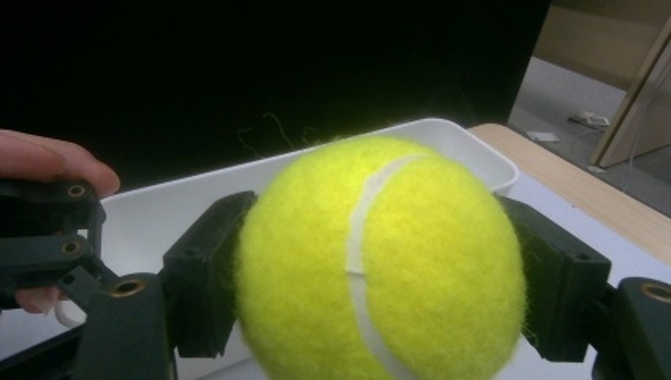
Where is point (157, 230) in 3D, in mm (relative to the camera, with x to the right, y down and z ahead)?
(-123, 28, 237)

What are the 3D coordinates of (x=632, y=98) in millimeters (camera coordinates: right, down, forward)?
(1140, -348, 1309)

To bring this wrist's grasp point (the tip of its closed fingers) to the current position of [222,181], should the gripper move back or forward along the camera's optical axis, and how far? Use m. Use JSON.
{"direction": "forward", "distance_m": 0.128}

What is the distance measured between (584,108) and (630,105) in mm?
712

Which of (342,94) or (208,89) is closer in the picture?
(208,89)

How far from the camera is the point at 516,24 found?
1.110 meters

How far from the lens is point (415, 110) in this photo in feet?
4.635

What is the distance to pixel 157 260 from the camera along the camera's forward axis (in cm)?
24.7

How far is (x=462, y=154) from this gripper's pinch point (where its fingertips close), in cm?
19.8

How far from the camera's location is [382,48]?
1157 mm

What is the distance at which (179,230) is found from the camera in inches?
9.57

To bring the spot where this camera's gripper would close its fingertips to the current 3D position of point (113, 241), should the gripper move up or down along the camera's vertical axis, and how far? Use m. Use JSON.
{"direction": "down", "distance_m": 0.028}

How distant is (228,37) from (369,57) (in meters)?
0.469

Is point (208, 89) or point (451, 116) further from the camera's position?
point (451, 116)

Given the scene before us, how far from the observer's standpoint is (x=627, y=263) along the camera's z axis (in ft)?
0.956

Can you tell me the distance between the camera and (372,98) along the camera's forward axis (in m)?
1.281

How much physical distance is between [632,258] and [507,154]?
198 millimetres

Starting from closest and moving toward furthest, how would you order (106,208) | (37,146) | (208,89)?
(37,146), (106,208), (208,89)

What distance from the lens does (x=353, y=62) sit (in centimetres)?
114.5

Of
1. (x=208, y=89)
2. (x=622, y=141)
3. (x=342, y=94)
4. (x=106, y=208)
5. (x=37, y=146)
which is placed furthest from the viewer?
(x=622, y=141)

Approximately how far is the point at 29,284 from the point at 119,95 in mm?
966

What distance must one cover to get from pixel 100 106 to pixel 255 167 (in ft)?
2.930

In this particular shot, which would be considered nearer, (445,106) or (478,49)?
(478,49)

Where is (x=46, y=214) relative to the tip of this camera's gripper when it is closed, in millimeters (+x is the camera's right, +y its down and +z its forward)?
(-109, 2, 6)

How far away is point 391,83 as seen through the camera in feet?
4.175

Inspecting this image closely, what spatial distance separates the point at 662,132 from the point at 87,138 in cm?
220.2

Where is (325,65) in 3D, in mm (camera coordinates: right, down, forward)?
(-31, -397, 1102)
